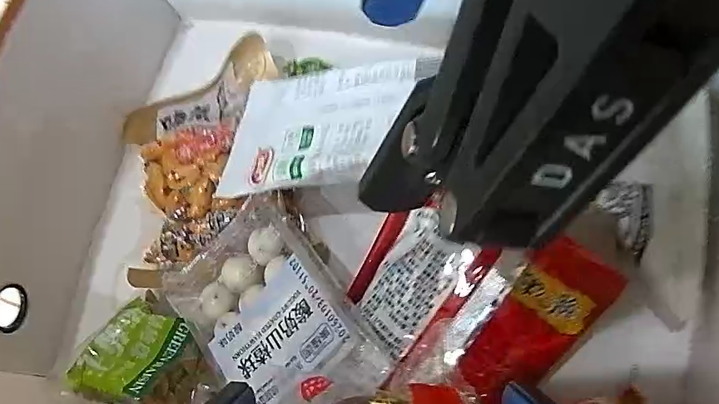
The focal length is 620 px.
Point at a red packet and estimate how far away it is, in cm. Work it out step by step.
Pixel: (563, 289)
Edge pixels: (472, 387), (594, 255)
Size in pixels = √((594 - 472)² + (387 - 255)²) = 180 px
True size ≈ 5.7 cm
Distance from the camera = focal length × true size / size in pixels = 620 × 5.7 / 180 = 19.6 cm
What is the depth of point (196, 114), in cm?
25.6
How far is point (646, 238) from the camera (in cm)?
19.6
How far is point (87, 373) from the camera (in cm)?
21.3
